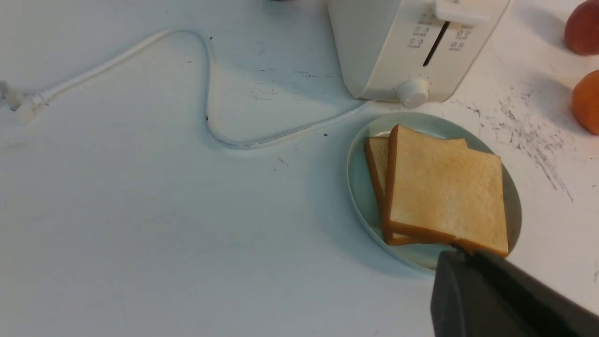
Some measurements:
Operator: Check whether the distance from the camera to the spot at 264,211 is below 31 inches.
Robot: Yes
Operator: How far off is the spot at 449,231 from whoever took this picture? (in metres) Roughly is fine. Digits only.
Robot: 0.36
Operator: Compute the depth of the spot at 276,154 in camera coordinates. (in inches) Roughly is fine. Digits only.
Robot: 16
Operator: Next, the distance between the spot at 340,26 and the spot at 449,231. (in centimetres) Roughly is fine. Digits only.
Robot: 26
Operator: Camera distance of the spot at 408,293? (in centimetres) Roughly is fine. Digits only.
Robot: 38
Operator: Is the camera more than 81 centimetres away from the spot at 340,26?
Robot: No
